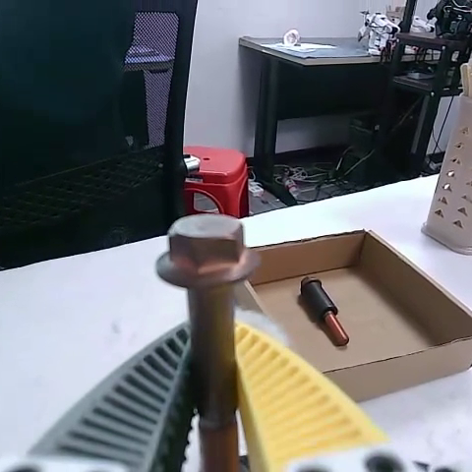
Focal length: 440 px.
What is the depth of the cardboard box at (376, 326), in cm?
36.6
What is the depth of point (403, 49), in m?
1.92
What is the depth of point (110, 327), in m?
0.38
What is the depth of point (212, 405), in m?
0.11
